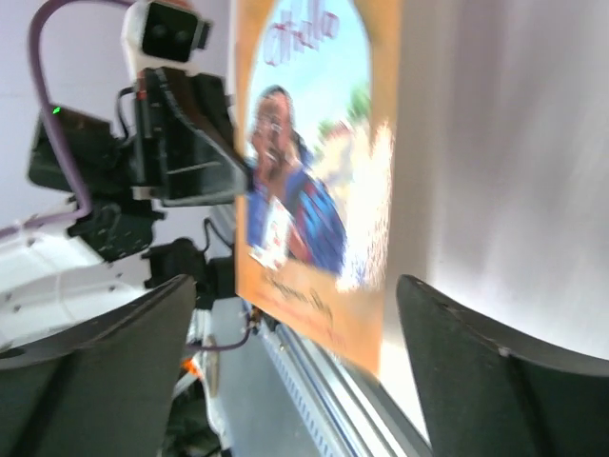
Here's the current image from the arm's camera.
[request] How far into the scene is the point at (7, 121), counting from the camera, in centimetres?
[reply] 60.8 cm.
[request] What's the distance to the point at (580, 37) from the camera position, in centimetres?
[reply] 15.9 cm.
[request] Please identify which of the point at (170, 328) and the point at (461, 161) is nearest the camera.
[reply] The point at (170, 328).
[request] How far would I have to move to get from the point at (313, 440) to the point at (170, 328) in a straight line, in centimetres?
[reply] 37.5 cm.
